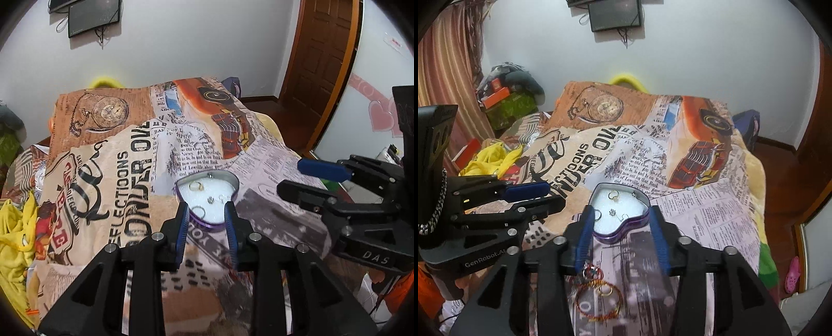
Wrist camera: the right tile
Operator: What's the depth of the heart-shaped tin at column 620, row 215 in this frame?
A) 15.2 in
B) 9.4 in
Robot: B)
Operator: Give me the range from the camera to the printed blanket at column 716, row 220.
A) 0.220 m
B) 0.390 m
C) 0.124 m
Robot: A)
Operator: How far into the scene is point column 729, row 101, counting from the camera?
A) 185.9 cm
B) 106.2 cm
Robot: B)
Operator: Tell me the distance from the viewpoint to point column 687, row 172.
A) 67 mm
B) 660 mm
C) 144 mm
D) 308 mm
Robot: D)
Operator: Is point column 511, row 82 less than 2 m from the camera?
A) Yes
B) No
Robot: A)
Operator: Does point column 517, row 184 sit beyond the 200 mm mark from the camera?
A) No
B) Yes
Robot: A)
